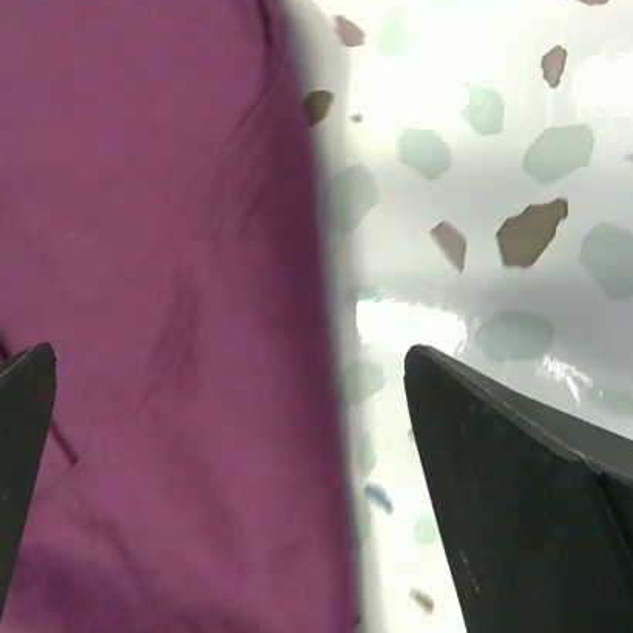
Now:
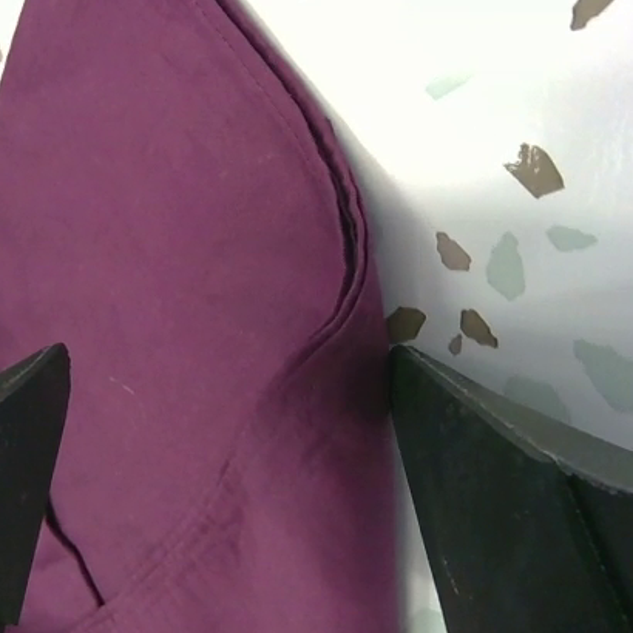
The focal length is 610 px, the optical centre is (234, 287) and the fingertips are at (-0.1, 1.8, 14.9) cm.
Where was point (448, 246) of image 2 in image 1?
[347, 27]
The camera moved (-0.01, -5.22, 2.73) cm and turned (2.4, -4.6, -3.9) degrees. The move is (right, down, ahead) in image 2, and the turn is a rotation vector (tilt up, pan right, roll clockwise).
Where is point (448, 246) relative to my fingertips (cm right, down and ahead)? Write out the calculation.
Same point in image 1: (347, 27)
Lens distortion: small
With the camera's turn undone = (347, 27) rotated by (-2.4, 4.6, 3.9) degrees = (413, 62)
Shift in y = 62 - 246 = -184 px
Pixels from centre = 62 - 287 = -225 px
Depth = (focal length * move down - pixels from centre * move ahead) / shift = (610 * (-5.22) - (-225) * 2.73) / (-184) = (-3184.2 - (-614.25)) / (-184) = -2569.95 / (-184) = 14.0 cm
Right of the camera = (x - centre x) * depth / focal length = (448 - 234) * 14.0 / 610 = 4.9 cm
Down from the camera = (y - centre y) * depth / focal length = (246 - 287) * 14.0 / 610 = -0.9 cm
Offset = (right, down, depth) - fingertips = (4.9, -0.9, 14.0) - (-0.1, 1.8, 14.9) = (5.0, -2.7, -0.9) cm
Between the fingers? no
